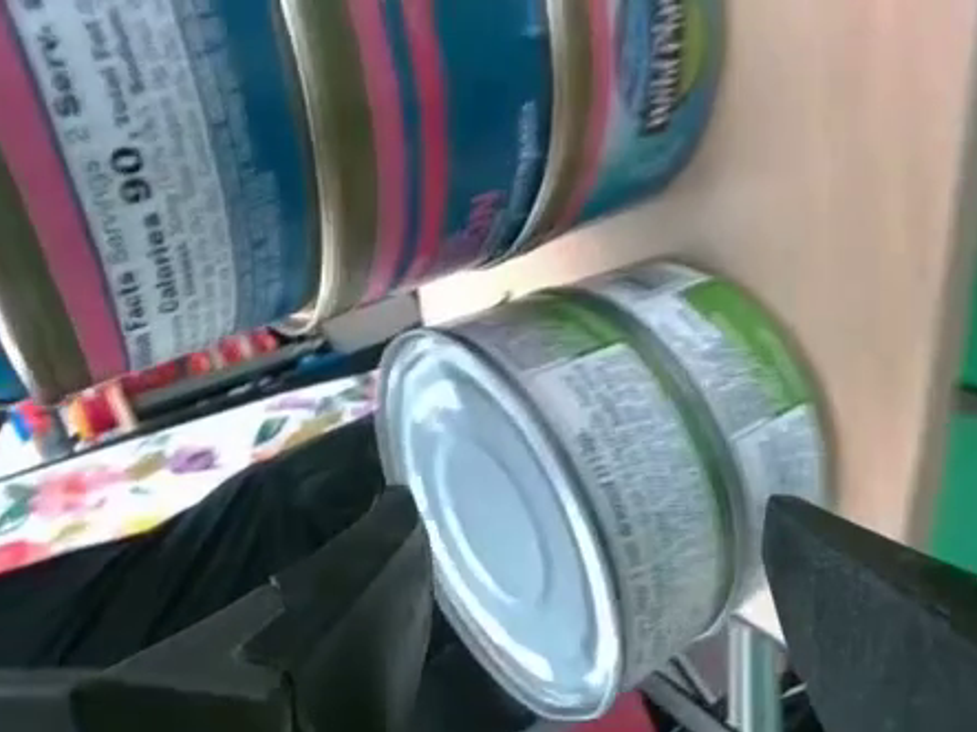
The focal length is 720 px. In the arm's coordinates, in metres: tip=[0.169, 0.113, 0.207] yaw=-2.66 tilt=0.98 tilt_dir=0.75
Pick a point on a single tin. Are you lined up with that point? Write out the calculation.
Single tin: pixel (592, 508)
Spot straight below the gripper: (844, 401)
Gap right in the image ≈ -0.009 m
Gap up in the image ≈ -0.006 m
Image right, in the arm's axes = (cos(yaw), sin(yaw)) = (cos(-2.66), sin(-2.66)) = (-0.886, -0.463)
Image up, in the arm's axes = (-sin(yaw), cos(yaw)) = (0.463, -0.886)
Move = gap right * image right + gap up * image up = -0.009 * (-0.886, -0.463) + (-0.006) * (0.463, -0.886) = (0.005, 0.009) m
Target = tip + move = (0.169, 0.113) + (0.005, 0.009) = (0.174, 0.122) m
Distance to move = sqrt(0.005^2 + 0.009^2) = 0.010 m
Lined up (within 0.02 m)? 0.010 < 0.02, so yes
